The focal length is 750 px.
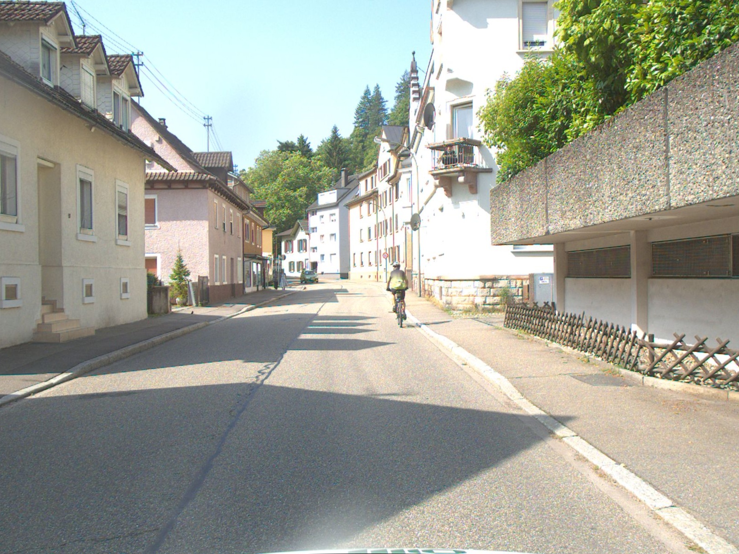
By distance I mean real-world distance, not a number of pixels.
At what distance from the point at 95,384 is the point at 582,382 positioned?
732 cm

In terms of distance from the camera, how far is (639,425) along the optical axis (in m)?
7.31

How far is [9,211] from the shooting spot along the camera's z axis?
15607 mm

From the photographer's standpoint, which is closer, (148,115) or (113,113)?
(113,113)

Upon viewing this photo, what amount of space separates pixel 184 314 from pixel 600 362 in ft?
67.9

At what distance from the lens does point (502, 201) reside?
17.3 metres

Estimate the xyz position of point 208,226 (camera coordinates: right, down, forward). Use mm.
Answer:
(-7673, -2300, 35528)

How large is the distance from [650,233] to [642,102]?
4.64m

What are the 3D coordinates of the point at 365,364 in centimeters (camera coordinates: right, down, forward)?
(-7, 141, 1260)

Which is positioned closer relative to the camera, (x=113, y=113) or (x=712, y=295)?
(x=712, y=295)

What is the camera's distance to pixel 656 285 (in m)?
13.0

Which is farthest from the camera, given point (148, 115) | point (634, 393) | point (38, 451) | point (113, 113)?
point (148, 115)

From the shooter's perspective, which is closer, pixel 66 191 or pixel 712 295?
pixel 712 295

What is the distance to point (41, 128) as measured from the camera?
55.0ft

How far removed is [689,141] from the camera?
7848mm

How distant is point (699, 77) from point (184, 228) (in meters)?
30.4

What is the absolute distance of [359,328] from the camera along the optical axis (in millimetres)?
20663

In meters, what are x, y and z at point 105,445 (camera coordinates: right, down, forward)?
(-2.51, 1.53, 7.10)

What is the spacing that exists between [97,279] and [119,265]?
6.91ft

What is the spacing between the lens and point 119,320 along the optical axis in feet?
71.8

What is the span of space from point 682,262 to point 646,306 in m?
1.12

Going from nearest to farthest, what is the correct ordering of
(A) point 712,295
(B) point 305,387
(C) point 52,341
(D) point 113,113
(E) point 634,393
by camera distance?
(E) point 634,393
(B) point 305,387
(A) point 712,295
(C) point 52,341
(D) point 113,113

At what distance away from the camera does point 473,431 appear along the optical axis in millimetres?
7279
